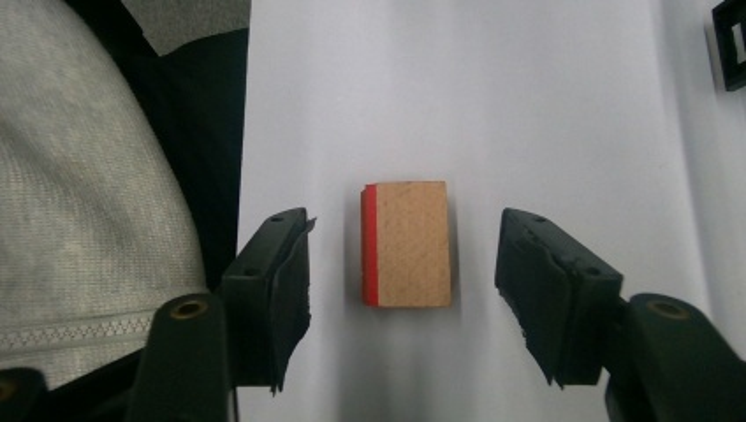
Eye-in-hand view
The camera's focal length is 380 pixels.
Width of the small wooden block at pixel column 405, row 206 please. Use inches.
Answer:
Just about 0.9 inches.
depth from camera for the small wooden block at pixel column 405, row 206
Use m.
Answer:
Maybe 0.109 metres.
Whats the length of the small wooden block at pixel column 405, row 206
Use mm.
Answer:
That's around 34 millimetres.
